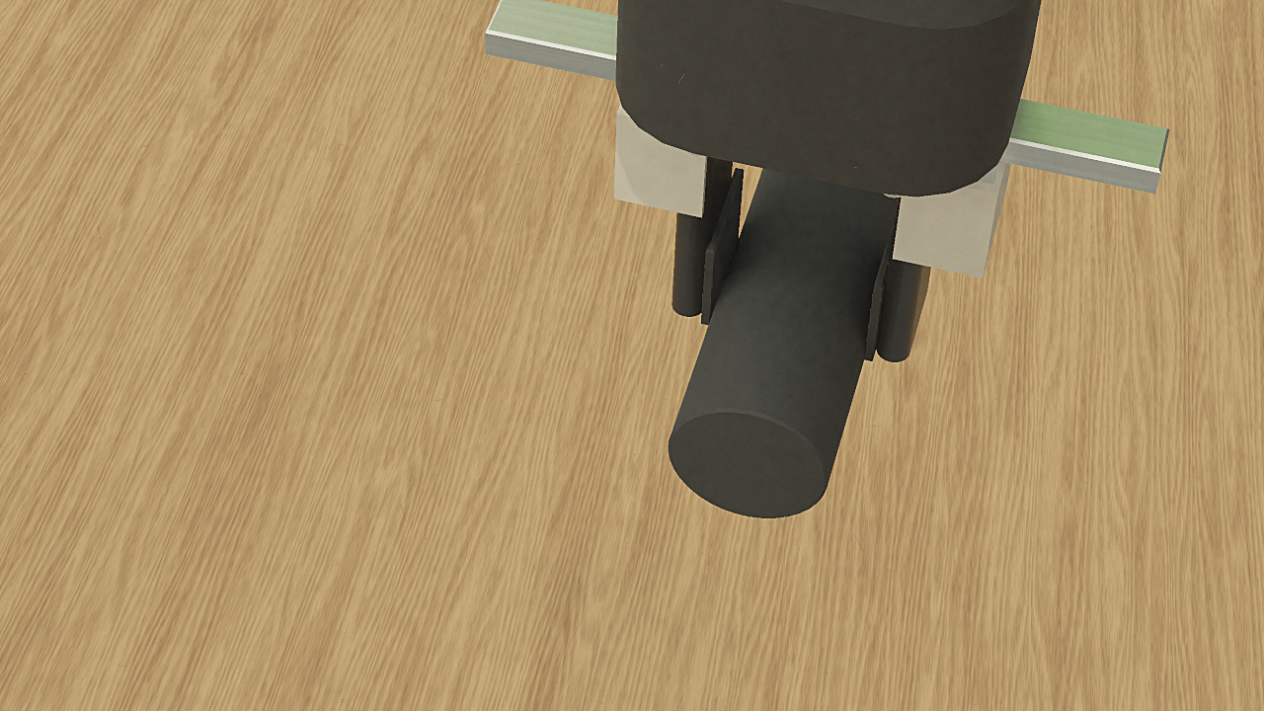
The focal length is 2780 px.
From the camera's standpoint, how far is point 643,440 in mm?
2238

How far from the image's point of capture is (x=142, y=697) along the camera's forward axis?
202.0 centimetres

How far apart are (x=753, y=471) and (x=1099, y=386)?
1.81 meters

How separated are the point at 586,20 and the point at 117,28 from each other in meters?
2.38

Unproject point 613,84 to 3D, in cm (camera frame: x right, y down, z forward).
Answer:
(-1.8, -26.1, 268.0)

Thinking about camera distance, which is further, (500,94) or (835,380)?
(500,94)

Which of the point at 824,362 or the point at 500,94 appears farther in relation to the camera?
the point at 500,94

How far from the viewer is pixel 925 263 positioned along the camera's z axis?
0.49 metres

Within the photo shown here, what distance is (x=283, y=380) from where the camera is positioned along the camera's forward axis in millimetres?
2320

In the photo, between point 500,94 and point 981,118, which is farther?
point 500,94

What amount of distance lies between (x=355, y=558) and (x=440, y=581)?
0.240 ft

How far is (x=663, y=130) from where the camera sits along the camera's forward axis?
18.26 inches

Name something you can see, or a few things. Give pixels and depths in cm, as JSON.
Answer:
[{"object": "cylinder", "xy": [783, 348], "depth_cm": 49.9}]

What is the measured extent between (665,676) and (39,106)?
3.327 feet

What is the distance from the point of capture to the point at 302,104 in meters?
2.67

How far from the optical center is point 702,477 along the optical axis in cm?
50.5

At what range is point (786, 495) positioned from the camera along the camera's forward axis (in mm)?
503

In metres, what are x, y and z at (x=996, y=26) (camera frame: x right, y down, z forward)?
(0.057, -0.052, 0.435)
